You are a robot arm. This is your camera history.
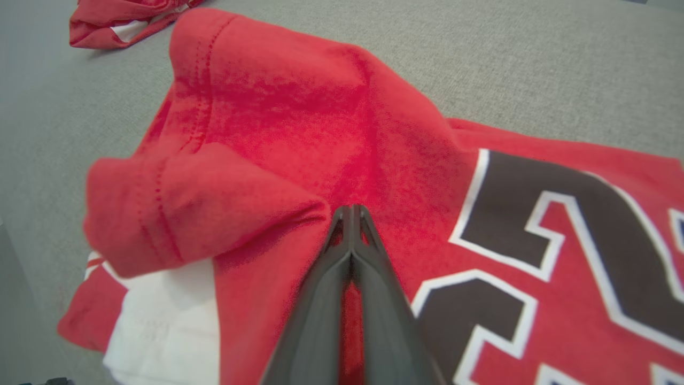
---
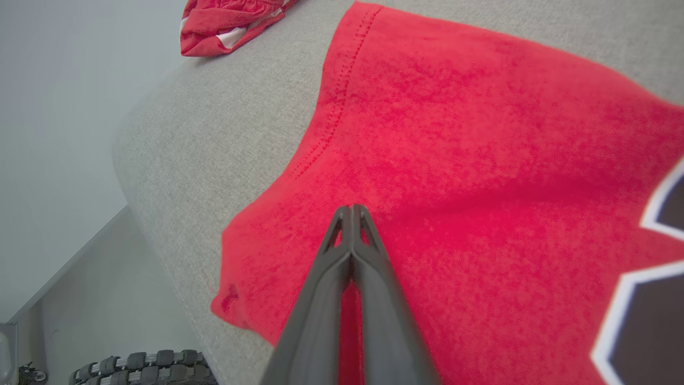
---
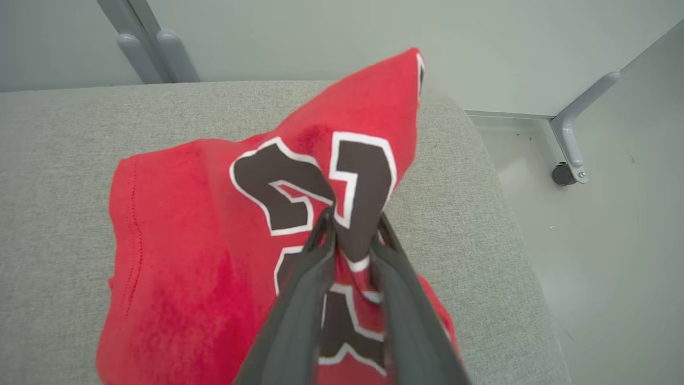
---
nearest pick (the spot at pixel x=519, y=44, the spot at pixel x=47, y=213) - the spot at pixel x=47, y=213
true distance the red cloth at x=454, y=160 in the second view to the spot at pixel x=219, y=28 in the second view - 33.7 cm
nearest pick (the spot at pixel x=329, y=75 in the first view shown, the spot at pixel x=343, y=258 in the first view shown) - the spot at pixel x=343, y=258 in the first view shown
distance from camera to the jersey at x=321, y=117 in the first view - 12.1 cm
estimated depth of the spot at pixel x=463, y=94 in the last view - 64.5 cm
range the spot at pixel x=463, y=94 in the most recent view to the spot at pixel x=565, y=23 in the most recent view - 22.4 cm
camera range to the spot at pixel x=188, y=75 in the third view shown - 54.6 cm
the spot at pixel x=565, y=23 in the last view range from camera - 46.9 cm
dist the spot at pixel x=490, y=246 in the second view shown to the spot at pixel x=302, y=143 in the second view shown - 10.5 cm
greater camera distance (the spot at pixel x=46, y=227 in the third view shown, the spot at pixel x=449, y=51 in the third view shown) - the spot at pixel x=449, y=51 in the third view shown
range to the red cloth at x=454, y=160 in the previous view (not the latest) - 10.6 cm
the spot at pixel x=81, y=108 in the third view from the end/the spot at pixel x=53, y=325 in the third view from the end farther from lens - the spot at pixel x=81, y=108 in the third view from the end
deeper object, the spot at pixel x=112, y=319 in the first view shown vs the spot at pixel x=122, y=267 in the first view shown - the spot at pixel x=112, y=319 in the first view shown
